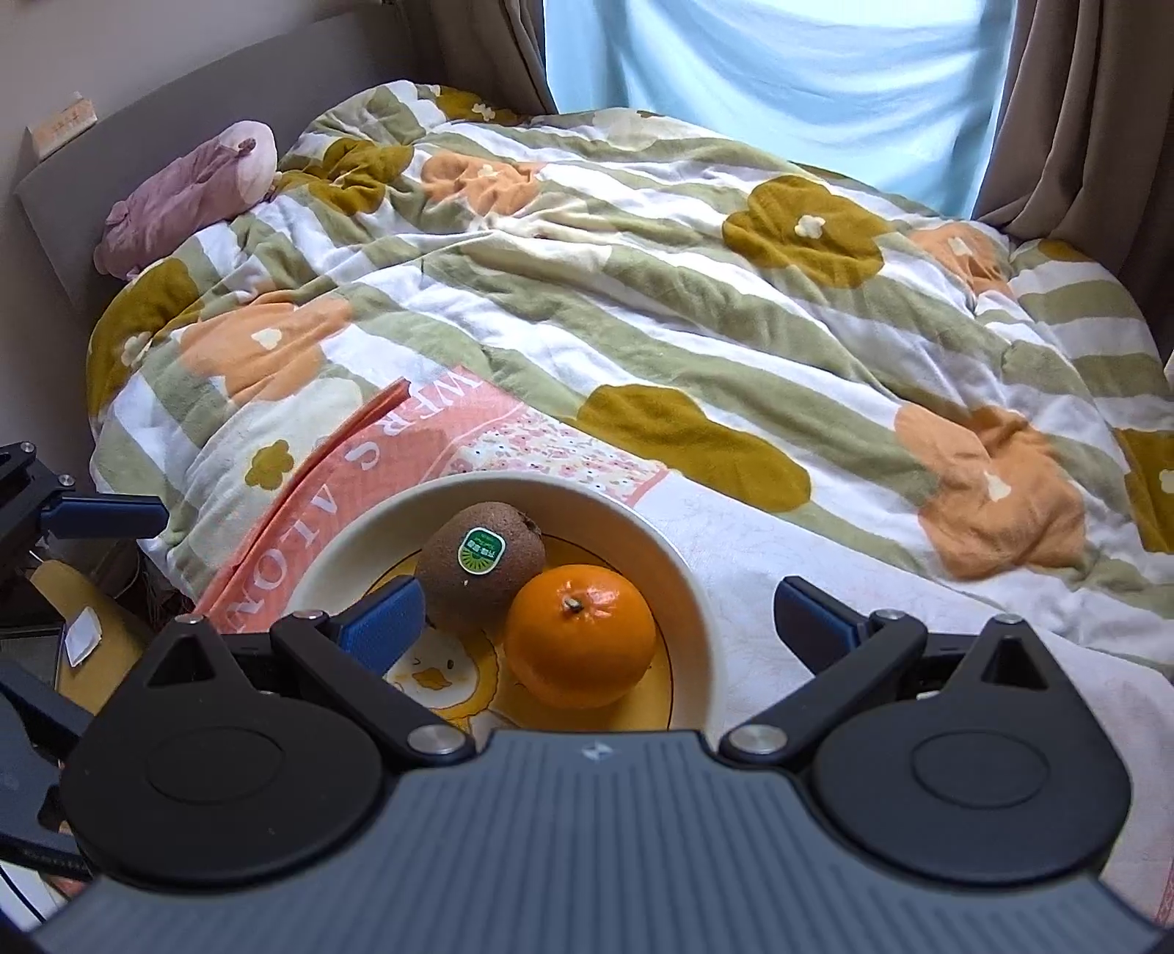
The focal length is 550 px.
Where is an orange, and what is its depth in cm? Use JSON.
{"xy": [580, 630], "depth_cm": 20.0}
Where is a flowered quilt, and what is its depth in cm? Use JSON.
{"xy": [931, 392], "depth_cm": 58.1}
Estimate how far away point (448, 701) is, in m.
0.23
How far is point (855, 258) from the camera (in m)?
0.68
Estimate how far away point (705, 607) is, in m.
0.22
